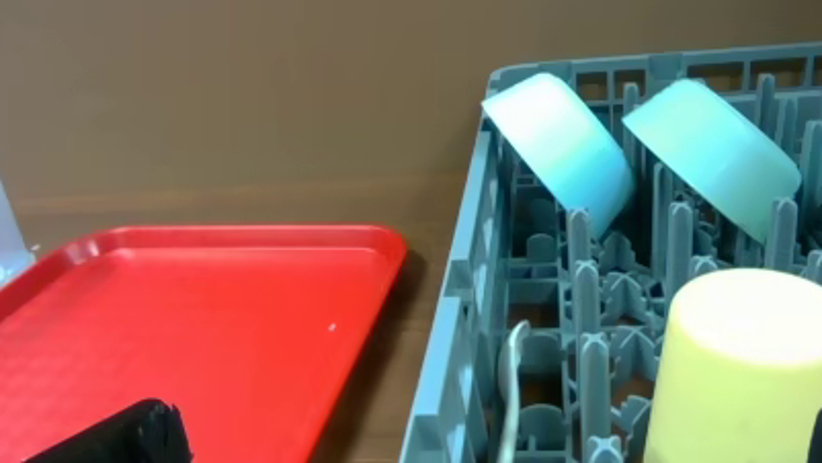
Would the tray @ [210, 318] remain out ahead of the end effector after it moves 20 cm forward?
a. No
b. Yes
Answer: b
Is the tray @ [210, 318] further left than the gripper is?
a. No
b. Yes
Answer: b
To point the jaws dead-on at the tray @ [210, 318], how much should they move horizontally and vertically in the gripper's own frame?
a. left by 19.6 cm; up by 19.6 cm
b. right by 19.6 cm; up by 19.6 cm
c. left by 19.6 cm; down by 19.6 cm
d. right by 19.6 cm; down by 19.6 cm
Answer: c
